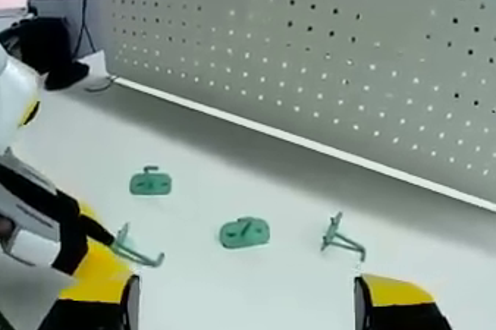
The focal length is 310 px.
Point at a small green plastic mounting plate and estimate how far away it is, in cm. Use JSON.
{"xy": [244, 233], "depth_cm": 26.7}
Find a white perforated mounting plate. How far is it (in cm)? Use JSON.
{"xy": [391, 11], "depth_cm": 27.7}
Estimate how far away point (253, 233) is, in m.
0.267
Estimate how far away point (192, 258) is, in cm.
24.8
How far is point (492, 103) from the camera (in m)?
0.257
